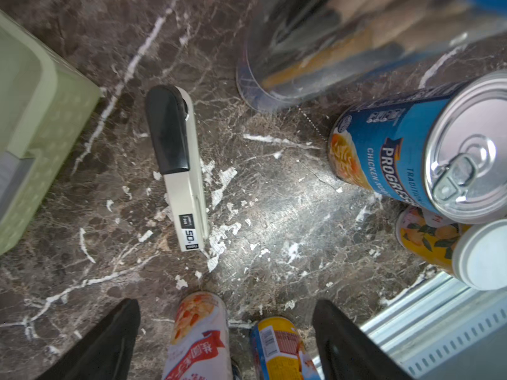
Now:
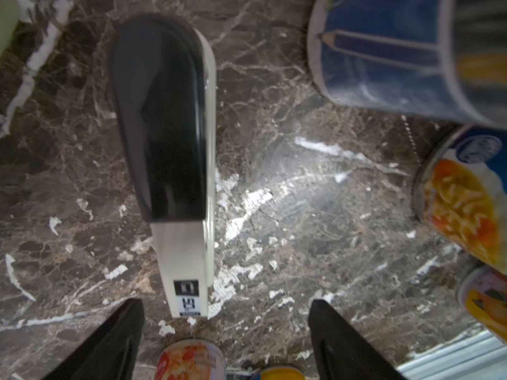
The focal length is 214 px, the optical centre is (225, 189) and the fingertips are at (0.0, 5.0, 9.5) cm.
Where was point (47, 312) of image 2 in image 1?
[101, 272]
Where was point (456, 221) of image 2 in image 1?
[345, 167]
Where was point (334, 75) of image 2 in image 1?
[255, 96]
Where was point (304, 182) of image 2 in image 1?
[255, 160]
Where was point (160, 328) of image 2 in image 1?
[176, 282]
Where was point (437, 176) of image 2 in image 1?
[332, 144]
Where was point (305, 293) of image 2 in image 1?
[276, 244]
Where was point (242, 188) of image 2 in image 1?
[218, 169]
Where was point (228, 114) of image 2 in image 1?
[203, 126]
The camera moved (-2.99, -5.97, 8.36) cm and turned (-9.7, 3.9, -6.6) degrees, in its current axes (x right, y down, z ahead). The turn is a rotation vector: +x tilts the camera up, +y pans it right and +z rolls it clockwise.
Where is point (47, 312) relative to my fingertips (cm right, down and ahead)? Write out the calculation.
Match in image 1: (101, 272)
Lens distortion: small
Without the rotation = (101, 272) rotated by (9.7, -3.9, 6.6) degrees = (80, 220)
Parallax in y = 220 - 312 = -92 px
Pixels from centre = 220 - 189 = 31 px
Depth = (focal length * move down - pixels from centre * move ahead) / parallax = (214 * (-5.97) - 31 * 8.36) / (-92) = (-1277.58 - 259.16) / (-92) = -1536.74 / (-92) = 16.7 cm
Right of the camera ≈ -14.0 cm
Down from the camera ≈ 9.0 cm
From the fingertips = (right, down, depth) - fingertips = (-14.0, 9.0, 16.7) - (0.0, 5.0, 9.5) = (-14.0, 4.0, 7.2) cm
Between the fingers? no
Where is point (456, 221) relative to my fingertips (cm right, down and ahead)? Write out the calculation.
Match in image 1: (345, 167)
Lens distortion: small
Without the rotation = (345, 167) rotated by (9.7, -3.9, 6.6) degrees = (333, 144)
Parallax in x = 333 - 456 = -123 px
Pixels from centre = 333 - 225 = 108 px
Depth = (focal length * move right - pixels from centre * move ahead) / parallax = (214 * (-2.99) - 108 * 8.36) / (-123) = (-639.86 - 902.88) / (-123) = -1542.74 / (-123) = 12.5 cm
Right of the camera ≈ 13.6 cm
Down from the camera ≈ 1.7 cm
From the fingertips = (right, down, depth) - fingertips = (13.6, 1.7, 12.5) - (0.0, 5.0, 9.5) = (13.6, -3.3, 3.0) cm
Between the fingers? no
